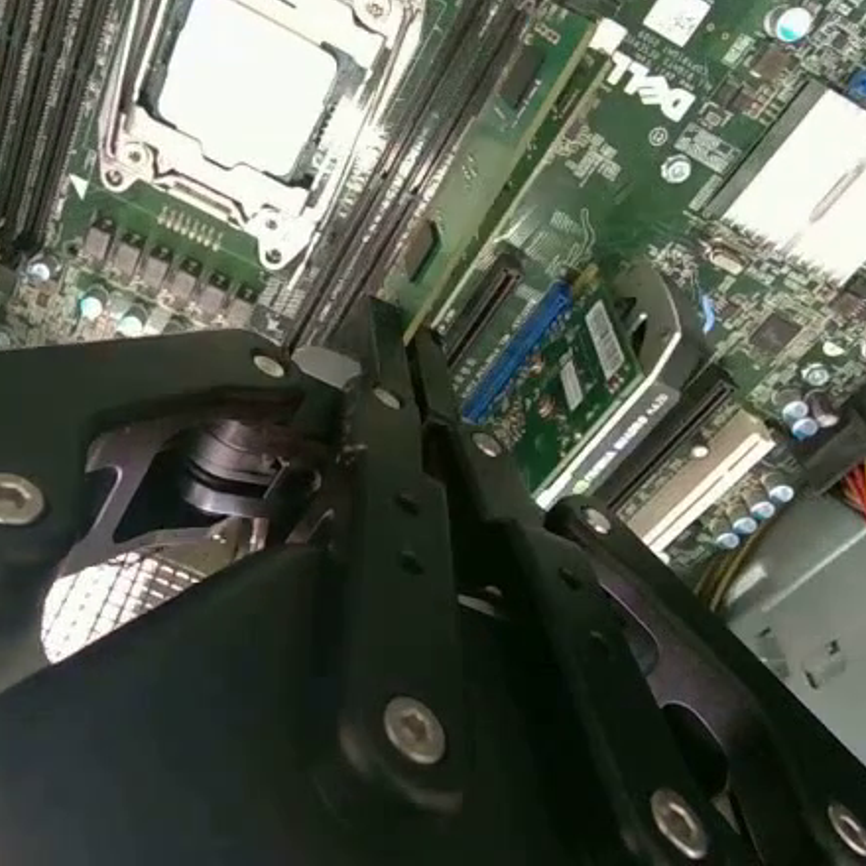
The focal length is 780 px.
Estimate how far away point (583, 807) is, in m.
0.069
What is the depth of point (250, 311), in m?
0.263
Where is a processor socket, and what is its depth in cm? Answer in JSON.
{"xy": [264, 54], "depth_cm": 21.5}
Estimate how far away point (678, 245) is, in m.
0.238
